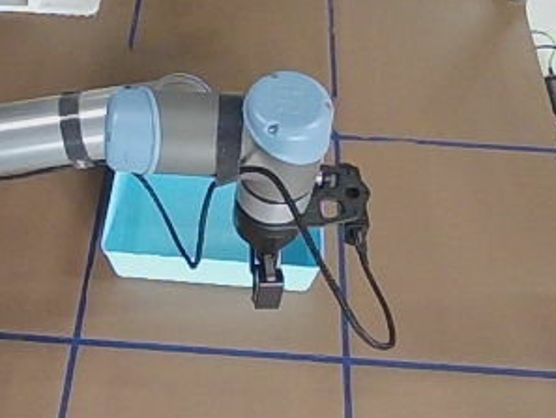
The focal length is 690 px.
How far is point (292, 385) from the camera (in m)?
0.984
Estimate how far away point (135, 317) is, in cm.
104.4
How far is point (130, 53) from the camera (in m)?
1.354
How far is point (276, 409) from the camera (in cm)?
96.6
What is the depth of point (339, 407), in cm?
97.1
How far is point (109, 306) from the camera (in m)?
1.057
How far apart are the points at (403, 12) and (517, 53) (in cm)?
23.5
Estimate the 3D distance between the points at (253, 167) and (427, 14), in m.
0.972
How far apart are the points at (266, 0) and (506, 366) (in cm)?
82.4
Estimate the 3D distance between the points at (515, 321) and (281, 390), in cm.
37.4
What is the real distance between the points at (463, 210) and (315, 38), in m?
0.449
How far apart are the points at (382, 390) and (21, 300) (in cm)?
55.0
